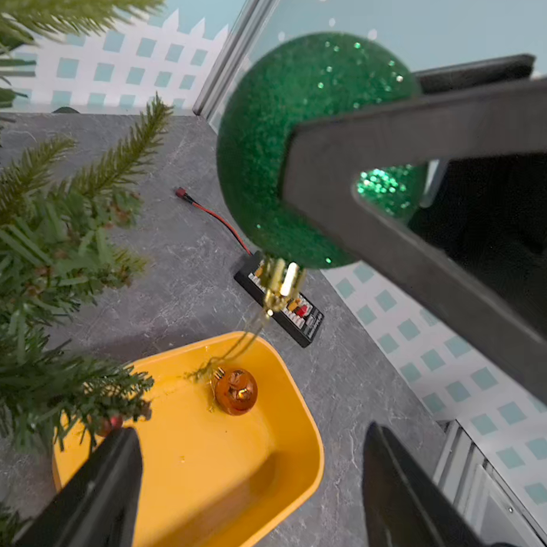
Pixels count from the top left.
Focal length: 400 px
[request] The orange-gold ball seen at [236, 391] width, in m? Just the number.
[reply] 0.048
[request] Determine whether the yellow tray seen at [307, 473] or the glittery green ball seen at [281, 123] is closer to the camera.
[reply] glittery green ball
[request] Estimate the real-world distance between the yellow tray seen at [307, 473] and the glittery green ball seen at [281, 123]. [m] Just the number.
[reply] 0.382
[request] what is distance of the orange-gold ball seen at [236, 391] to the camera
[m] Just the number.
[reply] 0.427
